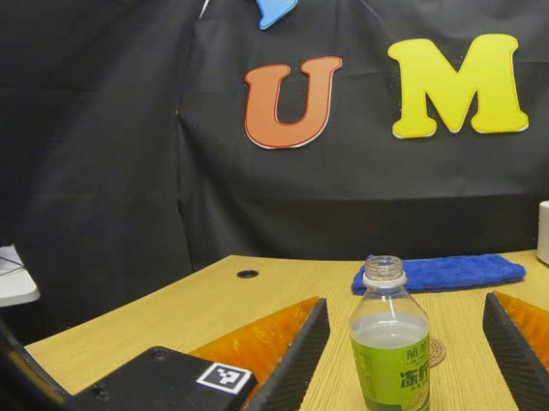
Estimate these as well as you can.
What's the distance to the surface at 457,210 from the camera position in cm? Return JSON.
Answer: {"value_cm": 62.8}
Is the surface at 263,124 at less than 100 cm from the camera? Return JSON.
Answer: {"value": true}
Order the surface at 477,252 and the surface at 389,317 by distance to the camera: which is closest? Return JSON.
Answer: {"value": "surface at 389,317"}
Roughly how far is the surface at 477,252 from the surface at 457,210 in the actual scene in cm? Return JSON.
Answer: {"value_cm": 14.0}
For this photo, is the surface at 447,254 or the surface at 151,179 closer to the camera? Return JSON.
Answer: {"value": "surface at 447,254"}
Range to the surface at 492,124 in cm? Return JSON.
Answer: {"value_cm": 55.8}
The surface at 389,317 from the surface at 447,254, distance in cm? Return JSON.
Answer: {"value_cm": 60.3}
